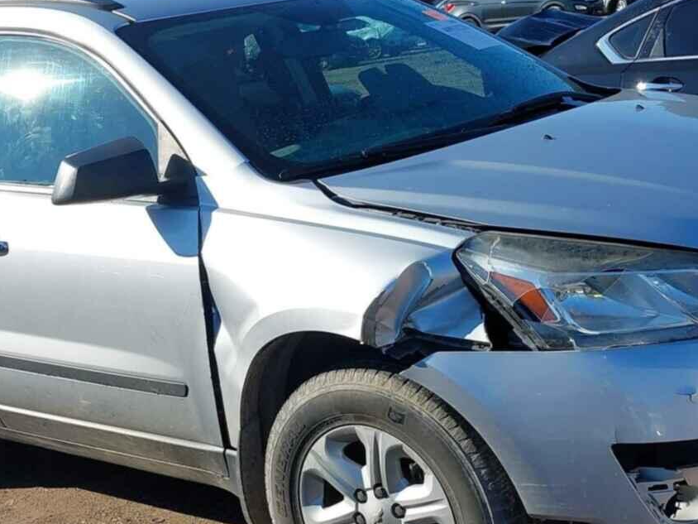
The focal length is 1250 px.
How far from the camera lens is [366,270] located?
3.17m

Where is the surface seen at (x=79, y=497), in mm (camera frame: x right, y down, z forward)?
(-1060, 927, 4834)

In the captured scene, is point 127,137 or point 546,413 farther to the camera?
point 127,137

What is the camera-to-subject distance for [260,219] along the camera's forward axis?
344 centimetres

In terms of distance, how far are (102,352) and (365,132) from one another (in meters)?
1.06

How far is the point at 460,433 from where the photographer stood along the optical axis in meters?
3.04

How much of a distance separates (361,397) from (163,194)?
2.94 ft

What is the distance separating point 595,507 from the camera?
9.62 ft

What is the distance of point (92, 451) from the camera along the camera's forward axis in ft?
13.6

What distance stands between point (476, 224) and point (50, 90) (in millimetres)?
1669

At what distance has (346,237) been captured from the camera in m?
3.26

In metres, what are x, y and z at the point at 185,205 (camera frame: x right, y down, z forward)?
(-0.47, -0.16, 3.61)

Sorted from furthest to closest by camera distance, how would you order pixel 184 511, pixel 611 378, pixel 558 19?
pixel 558 19
pixel 184 511
pixel 611 378

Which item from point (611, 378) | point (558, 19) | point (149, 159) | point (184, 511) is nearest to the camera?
point (611, 378)

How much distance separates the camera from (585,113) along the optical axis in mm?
4024

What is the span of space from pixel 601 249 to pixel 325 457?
0.92 m

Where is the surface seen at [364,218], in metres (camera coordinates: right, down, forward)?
(0.04, -0.11, 3.29)

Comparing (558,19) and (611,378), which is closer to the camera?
(611,378)

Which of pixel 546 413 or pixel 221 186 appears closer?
pixel 546 413

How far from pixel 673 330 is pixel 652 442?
27 cm

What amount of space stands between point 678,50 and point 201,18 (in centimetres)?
399

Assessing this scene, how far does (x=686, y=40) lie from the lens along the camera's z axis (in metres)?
7.31

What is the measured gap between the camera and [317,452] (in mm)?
3338
